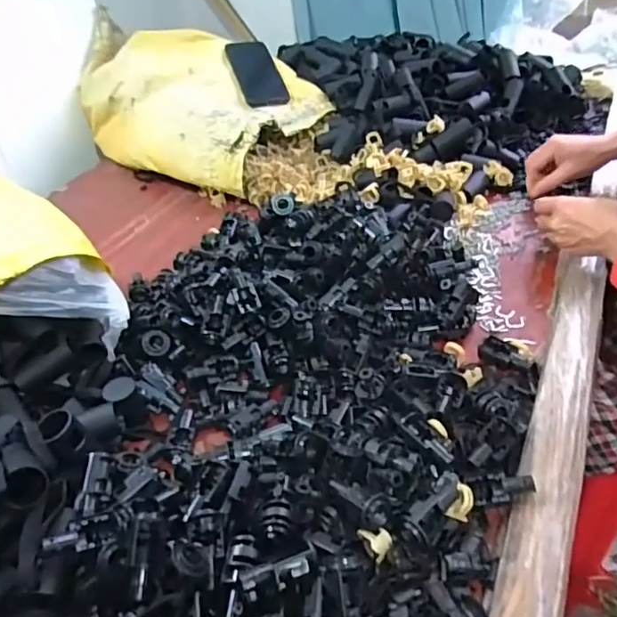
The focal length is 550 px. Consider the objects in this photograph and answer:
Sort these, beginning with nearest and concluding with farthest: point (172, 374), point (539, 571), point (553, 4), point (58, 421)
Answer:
point (539, 571) < point (58, 421) < point (172, 374) < point (553, 4)

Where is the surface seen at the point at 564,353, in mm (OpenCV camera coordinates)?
(256, 45, 551)

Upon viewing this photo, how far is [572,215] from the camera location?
615mm

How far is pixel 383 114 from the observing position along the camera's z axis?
0.86m

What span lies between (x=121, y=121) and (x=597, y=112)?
881 mm

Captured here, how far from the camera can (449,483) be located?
0.43 metres

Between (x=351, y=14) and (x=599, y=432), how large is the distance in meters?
1.28

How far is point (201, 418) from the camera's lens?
54.0 centimetres

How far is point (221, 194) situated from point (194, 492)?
57.0cm

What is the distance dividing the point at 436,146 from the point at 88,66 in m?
0.75

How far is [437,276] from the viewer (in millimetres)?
627

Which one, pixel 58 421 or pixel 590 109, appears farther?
pixel 590 109

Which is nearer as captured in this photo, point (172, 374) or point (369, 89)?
point (172, 374)

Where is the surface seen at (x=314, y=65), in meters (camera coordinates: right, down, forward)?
(0.012, -0.467, 1.055)

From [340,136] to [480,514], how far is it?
655 millimetres

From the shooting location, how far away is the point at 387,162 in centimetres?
79.9

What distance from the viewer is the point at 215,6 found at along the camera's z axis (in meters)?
1.66

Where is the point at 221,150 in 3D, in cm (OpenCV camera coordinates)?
(-13.7, -24.7, 86.0)

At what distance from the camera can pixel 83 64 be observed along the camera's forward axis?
3.650 ft

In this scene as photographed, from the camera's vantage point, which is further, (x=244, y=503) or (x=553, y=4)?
(x=553, y=4)

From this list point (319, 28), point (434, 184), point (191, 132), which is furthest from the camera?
point (319, 28)

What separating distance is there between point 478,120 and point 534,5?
61.7 cm

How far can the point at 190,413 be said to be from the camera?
1.769 ft
